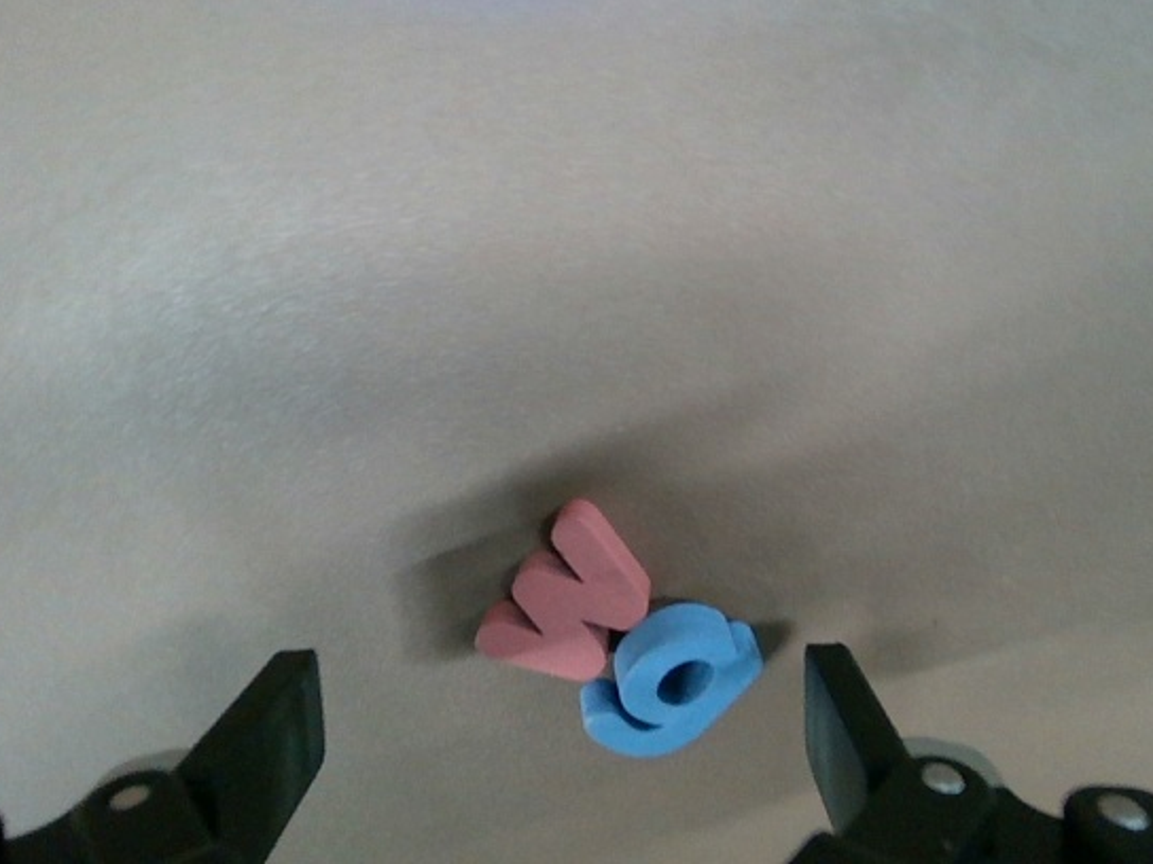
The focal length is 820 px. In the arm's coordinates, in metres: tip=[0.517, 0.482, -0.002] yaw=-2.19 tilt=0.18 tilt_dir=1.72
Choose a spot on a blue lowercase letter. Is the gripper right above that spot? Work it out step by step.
Blue lowercase letter: at (668, 685)
Where the gripper would land: (565, 657)
Gap right in the picture ≈ 0.020 m
Gap up in the picture ≈ -0.003 m
Picture right, in the arm's axes = (cos(yaw), sin(yaw)) = (cos(-2.19), sin(-2.19)) = (-0.580, -0.814)
Picture up, in the arm's axes = (-sin(yaw), cos(yaw)) = (0.814, -0.580)
Move = gap right * picture right + gap up * picture up = 0.020 * (-0.580, -0.814) + (-0.003) * (0.814, -0.580) = (-0.014, -0.015) m
Goal = tip + move = (0.517, 0.482) + (-0.014, -0.015) = (0.503, 0.467) m
Length of the move = sqrt((-0.014)^2 + (-0.015)^2) = 0.021 m
Lined up (within 0.02 m)? 0.021 >= 0.02, so no
